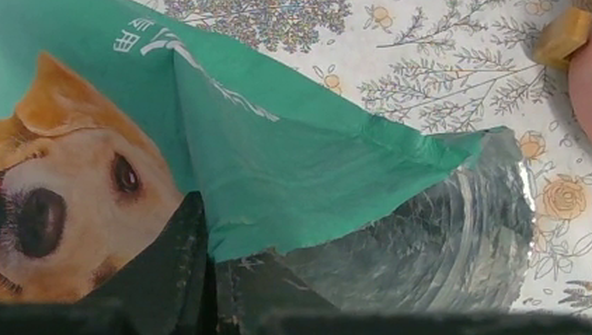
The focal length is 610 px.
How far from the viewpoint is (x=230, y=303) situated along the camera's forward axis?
3.24 inches

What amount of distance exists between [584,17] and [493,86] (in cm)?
6.8

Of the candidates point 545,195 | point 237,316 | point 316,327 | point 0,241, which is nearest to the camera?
point 316,327

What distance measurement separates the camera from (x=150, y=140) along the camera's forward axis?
164mm

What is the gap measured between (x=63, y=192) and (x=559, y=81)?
1.177ft

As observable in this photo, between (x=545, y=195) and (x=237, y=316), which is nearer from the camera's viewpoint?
(x=237, y=316)

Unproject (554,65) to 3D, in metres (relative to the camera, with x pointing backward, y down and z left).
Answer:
(-0.425, -0.070, -0.172)

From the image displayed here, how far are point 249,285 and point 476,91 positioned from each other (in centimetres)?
36.5

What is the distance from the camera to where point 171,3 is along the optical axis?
16.51 inches

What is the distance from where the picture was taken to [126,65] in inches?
6.51

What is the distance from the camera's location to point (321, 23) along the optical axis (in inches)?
16.71

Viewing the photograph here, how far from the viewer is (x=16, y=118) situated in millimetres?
185

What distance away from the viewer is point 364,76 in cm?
42.0

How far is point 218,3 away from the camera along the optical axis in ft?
1.383

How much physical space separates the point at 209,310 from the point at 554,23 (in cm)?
37.6

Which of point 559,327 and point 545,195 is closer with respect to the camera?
point 559,327

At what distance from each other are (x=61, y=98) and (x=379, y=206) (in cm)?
10.1

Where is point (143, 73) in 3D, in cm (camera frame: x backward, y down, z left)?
(-16.3, -2.6, 4.2)

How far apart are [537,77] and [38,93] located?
349 millimetres

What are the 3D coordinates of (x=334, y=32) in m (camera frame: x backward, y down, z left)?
(-0.424, -0.094, -0.026)

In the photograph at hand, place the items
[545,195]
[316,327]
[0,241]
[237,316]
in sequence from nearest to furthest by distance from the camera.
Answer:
[316,327]
[237,316]
[0,241]
[545,195]

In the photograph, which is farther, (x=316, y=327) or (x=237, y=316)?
(x=237, y=316)

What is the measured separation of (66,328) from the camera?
0.107ft
